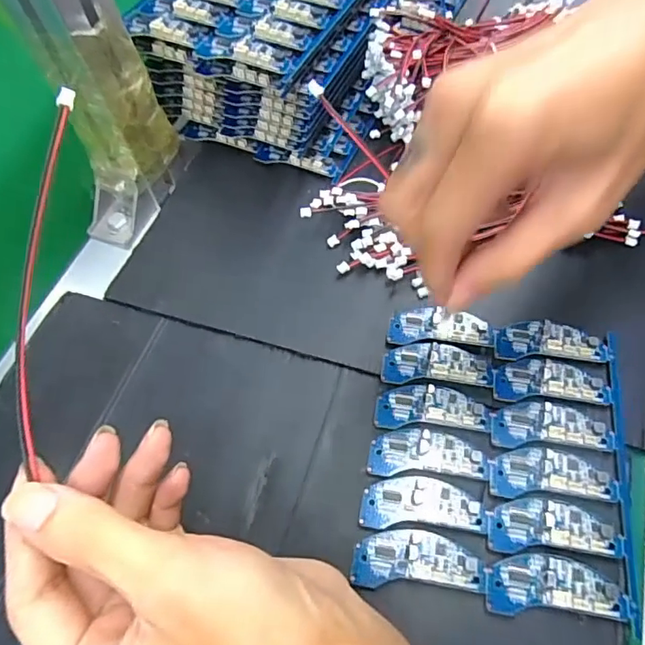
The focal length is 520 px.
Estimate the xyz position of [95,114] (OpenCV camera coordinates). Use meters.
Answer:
(-0.136, -0.125, 0.314)

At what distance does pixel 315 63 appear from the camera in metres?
0.355

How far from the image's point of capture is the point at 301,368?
0.319 meters

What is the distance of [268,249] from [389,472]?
176mm

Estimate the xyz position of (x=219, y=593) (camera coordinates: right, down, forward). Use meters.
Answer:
(-0.032, 0.084, 0.169)

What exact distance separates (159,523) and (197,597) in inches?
2.75

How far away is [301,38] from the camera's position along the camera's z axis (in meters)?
0.335

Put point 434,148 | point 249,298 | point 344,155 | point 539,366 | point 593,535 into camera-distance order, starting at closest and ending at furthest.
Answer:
point 434,148
point 593,535
point 539,366
point 249,298
point 344,155

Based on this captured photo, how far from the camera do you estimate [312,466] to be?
29.0cm

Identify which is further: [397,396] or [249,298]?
[249,298]

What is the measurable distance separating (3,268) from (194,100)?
47.0 cm

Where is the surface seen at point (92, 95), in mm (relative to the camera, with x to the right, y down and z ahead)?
(-134, -132, 305)

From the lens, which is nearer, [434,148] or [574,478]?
[434,148]

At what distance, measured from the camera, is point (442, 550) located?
0.259 meters

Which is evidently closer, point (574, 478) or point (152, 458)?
point (152, 458)

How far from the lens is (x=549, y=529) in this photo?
25.9 centimetres

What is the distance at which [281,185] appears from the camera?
393 mm

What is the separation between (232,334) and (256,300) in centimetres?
3.0

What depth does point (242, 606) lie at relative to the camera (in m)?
0.168

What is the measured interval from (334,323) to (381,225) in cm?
7.9

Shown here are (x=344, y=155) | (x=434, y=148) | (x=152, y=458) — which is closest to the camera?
(x=434, y=148)

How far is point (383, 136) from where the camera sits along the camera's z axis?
409 millimetres

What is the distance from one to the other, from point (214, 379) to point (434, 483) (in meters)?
0.140
